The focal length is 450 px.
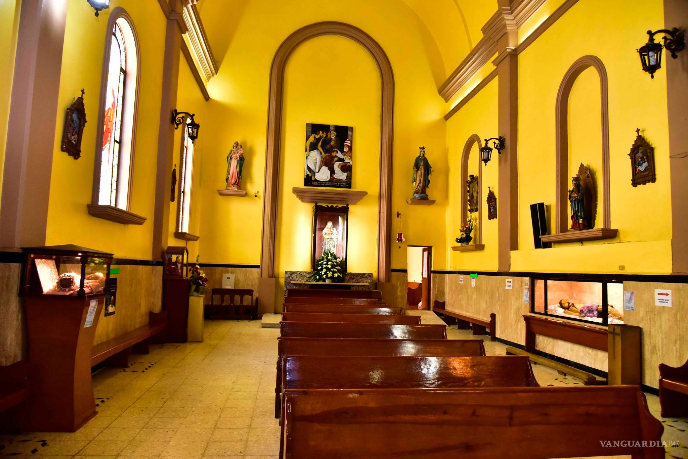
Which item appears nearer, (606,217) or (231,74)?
(606,217)

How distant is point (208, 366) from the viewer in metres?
5.74

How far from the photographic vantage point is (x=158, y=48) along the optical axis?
7.32m

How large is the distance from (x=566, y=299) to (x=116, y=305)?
6.09 m

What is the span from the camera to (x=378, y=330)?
424 centimetres

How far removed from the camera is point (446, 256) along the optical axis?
11.6 meters

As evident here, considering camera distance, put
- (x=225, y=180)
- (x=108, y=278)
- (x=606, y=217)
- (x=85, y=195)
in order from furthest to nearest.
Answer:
1. (x=225, y=180)
2. (x=606, y=217)
3. (x=85, y=195)
4. (x=108, y=278)

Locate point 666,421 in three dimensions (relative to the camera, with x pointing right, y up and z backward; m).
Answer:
(2.86, -1.71, -4.00)

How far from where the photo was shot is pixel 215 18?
35.7ft

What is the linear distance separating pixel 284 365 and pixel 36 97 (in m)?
3.10

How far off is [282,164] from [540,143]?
20.4 feet

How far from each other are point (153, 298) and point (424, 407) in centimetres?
628

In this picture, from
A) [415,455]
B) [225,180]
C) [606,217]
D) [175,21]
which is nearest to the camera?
[415,455]

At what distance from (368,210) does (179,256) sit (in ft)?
17.1

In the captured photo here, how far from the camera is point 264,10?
38.5 ft

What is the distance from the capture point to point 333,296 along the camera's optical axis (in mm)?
9578

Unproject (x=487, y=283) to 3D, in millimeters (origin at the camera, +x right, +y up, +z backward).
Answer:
(2854, -1084, -8984)

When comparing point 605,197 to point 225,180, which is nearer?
point 605,197

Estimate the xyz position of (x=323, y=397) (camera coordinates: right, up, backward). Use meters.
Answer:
(-0.08, -0.65, -1.74)

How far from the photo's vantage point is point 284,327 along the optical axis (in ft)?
13.7

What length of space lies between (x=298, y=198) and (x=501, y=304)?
5.49 metres

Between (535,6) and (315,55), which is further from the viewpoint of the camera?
(315,55)

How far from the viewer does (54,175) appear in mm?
4164
